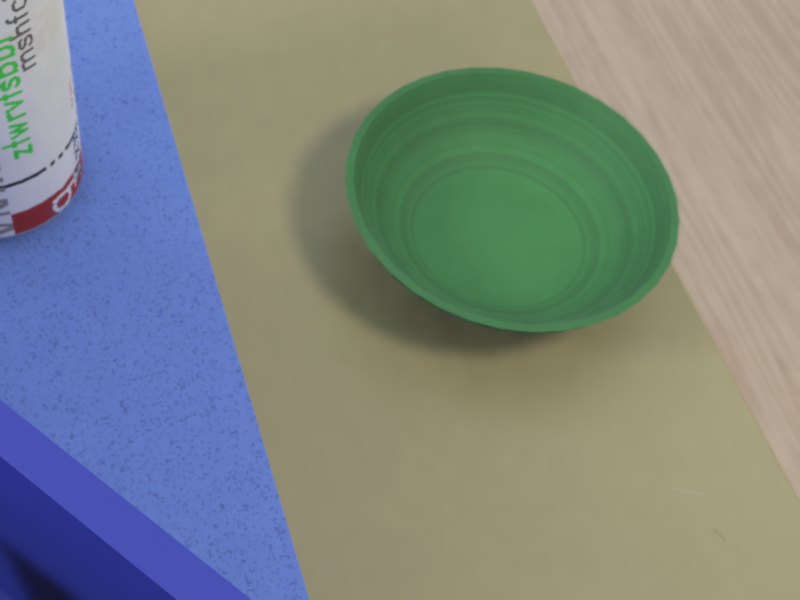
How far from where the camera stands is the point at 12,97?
0.366 metres

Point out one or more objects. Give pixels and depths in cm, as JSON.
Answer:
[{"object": "bowl", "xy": [512, 200], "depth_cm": 45.9}]

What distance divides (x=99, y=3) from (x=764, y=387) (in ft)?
2.877

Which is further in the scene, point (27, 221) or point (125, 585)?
point (27, 221)

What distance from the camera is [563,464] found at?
1.315ft

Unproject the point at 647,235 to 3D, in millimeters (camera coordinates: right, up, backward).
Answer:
(92, 24, -435)

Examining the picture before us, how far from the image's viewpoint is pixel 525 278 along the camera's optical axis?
43.8cm

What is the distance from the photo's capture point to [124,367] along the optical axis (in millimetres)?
398

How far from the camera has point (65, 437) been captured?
1.248 ft

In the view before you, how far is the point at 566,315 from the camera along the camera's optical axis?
16.48 inches

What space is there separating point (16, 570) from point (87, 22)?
0.844 ft

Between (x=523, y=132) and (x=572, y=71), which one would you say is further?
(x=572, y=71)

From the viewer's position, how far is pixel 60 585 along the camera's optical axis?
11.49 inches

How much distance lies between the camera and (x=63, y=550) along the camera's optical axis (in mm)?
266

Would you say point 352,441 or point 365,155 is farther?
point 365,155

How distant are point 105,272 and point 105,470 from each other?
0.078 metres

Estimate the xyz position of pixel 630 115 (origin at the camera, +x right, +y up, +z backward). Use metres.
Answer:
(0.272, 0.218, -1.379)

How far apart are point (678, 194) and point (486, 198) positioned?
908 mm
